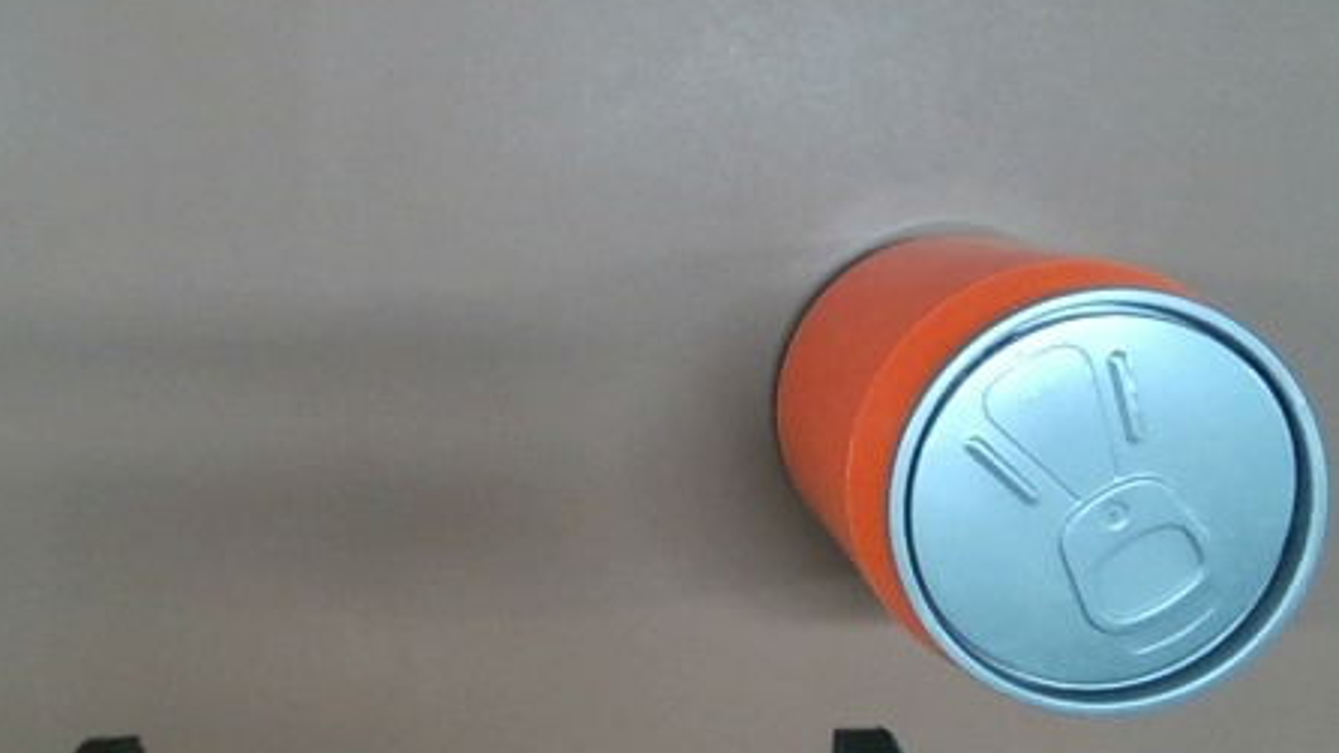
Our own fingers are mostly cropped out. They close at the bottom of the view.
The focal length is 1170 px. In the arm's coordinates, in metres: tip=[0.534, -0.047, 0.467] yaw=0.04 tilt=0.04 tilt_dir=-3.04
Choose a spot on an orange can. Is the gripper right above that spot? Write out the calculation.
Orange can: at (1064, 487)
Where the gripper would land: (574, 333)
Error right in the image ≈ 0.190 m
Error up in the image ≈ -0.038 m
Image right, in the arm's axes = (cos(yaw), sin(yaw)) = (cos(0.04), sin(0.04)) = (0.999, 0.040)
Image up, in the arm's axes = (-sin(yaw), cos(yaw)) = (-0.040, 0.999)
Move = error right · image right + error up · image up = 0.190 · (0.999, 0.040) + (-0.038) · (-0.040, 0.999) = (0.191, -0.030) m
Goal = tip + move = (0.534, -0.047) + (0.191, -0.030) = (0.725, -0.077) m
Length of the move = √(0.191² + (-0.030)²) = 0.193 m
Lined up (within 0.02 m)? 0.193 ≥ 0.02, so no
